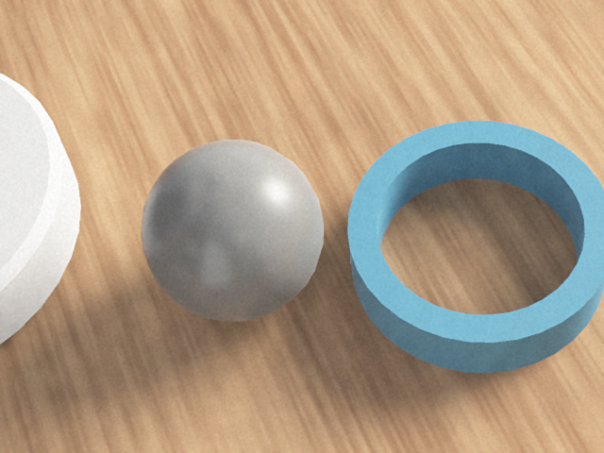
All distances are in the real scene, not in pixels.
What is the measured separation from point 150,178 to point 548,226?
6.45 inches

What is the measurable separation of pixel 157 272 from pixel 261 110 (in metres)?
0.12

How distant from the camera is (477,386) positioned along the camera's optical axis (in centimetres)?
41.2

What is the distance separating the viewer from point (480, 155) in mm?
448

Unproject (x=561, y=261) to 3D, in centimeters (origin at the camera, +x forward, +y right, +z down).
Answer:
(43.7, 9.9, 1.4)

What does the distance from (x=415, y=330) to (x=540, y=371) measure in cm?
5.0

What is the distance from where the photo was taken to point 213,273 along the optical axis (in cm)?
38.8

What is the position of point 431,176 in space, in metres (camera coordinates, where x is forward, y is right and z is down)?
(0.455, 0.052, -0.020)

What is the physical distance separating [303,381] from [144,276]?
79 mm

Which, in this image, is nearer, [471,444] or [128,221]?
[471,444]

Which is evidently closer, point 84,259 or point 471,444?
point 471,444

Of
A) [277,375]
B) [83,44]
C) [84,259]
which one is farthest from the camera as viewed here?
[83,44]

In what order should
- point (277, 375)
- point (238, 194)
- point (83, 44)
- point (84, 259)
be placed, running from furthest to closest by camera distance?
1. point (83, 44)
2. point (84, 259)
3. point (277, 375)
4. point (238, 194)

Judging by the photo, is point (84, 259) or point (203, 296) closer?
point (203, 296)

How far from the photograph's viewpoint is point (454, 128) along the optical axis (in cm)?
44.6

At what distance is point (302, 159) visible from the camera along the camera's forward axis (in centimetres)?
47.5

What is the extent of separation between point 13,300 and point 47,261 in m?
0.02

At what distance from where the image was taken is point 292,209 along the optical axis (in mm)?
394

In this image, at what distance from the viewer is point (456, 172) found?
0.46 m

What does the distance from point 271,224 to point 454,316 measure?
0.07 meters

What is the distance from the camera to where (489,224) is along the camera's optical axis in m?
0.45

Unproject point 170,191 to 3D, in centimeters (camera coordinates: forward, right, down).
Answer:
(39.5, -4.6, -1.2)

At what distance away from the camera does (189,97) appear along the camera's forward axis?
49.9cm
